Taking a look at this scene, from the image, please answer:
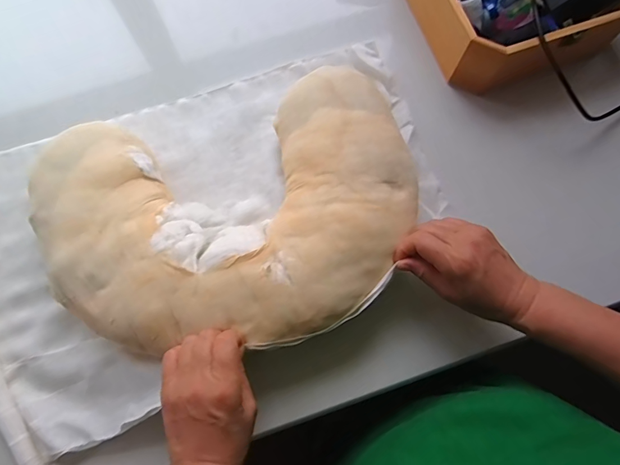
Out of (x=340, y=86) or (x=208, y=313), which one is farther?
(x=340, y=86)

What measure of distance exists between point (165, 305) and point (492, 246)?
321mm

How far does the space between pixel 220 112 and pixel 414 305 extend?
0.349 m

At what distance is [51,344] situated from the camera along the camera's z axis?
0.445 metres

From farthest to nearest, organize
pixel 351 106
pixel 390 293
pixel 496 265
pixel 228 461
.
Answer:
pixel 390 293
pixel 351 106
pixel 496 265
pixel 228 461

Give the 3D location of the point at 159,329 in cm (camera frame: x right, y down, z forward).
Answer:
(-14.3, 9.2, 37.7)

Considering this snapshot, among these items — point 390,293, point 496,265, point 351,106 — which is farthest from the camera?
point 390,293

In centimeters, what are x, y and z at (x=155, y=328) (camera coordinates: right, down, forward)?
(-14.7, 9.1, 37.7)

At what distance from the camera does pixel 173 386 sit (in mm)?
346

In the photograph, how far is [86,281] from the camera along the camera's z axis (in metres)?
0.388

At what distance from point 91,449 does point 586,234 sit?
741 mm

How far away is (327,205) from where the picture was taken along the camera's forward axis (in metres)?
0.402

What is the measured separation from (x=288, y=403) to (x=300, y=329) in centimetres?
13.0

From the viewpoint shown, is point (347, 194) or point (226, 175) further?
point (226, 175)

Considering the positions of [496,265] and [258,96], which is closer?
[496,265]

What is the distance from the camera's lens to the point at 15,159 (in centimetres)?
51.3

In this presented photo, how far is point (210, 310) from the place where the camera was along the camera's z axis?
380 millimetres

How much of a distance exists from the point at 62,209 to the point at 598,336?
0.522 meters

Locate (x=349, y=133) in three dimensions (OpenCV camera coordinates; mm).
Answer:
(42, -106, 423)

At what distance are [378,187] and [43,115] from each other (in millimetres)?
1274

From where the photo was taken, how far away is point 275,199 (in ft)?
1.601

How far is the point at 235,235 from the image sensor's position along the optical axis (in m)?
0.406

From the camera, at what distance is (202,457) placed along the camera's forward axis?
322 millimetres
